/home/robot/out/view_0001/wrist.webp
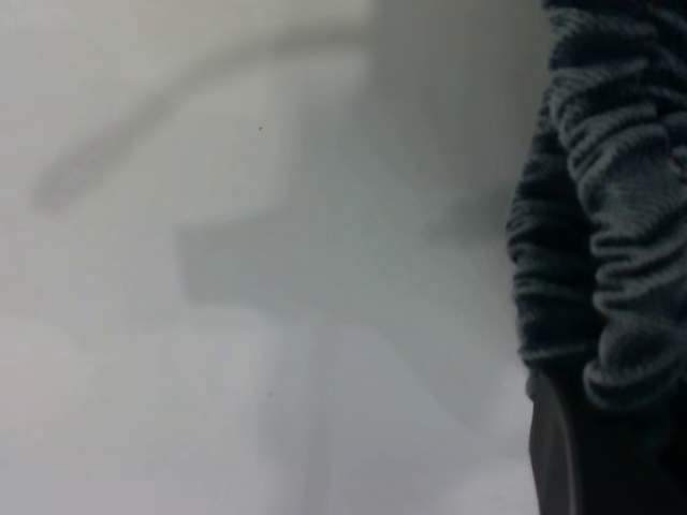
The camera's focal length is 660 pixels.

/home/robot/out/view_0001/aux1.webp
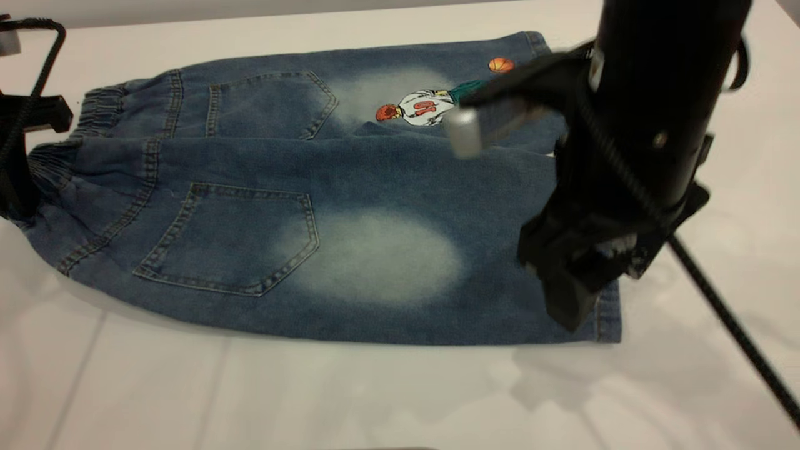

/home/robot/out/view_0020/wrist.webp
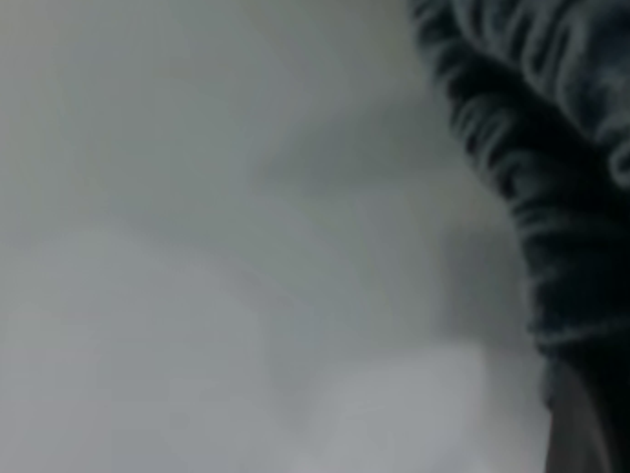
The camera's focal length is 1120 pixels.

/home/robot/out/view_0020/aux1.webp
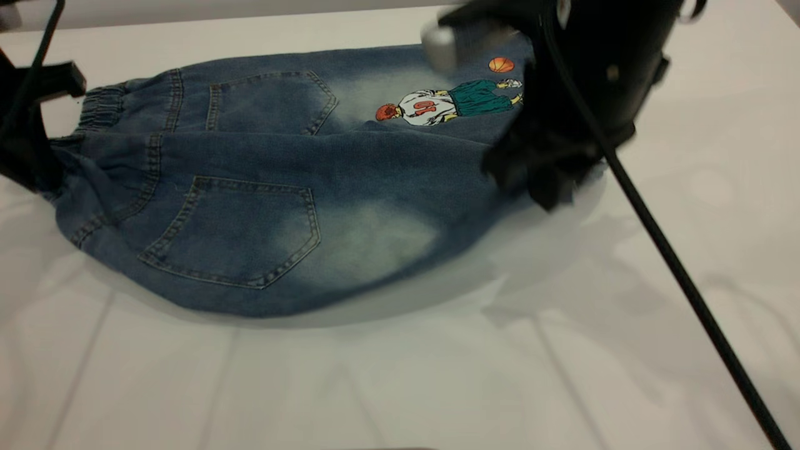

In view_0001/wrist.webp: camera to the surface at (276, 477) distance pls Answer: 8.1 inches
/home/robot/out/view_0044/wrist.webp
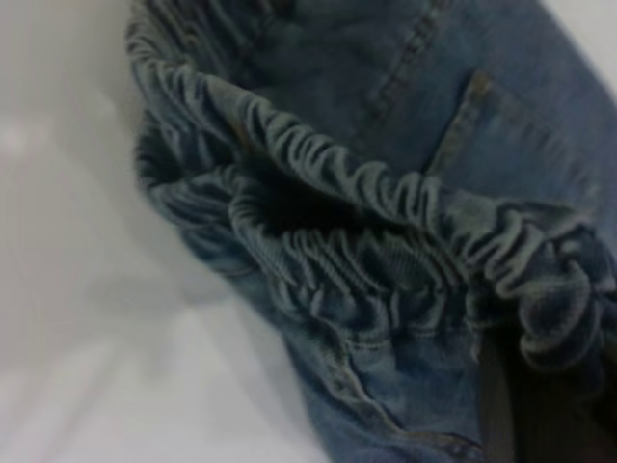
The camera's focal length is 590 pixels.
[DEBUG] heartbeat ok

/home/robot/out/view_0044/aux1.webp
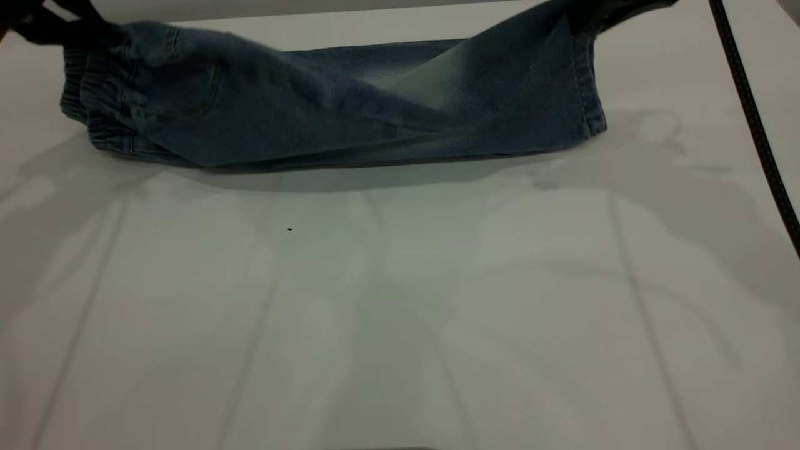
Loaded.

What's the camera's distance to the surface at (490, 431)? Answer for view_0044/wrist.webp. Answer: 4.6 inches
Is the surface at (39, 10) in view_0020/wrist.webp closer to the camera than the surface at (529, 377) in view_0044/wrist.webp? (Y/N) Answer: N
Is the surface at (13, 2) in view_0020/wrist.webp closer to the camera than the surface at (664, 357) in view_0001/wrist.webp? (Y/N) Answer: N
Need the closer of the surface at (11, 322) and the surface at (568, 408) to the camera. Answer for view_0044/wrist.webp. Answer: the surface at (568, 408)
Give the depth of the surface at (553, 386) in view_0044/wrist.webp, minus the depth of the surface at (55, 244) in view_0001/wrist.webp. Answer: -3.2 inches
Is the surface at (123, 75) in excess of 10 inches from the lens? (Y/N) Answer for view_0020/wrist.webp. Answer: N
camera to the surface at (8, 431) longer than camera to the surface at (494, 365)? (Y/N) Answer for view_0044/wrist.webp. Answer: Y
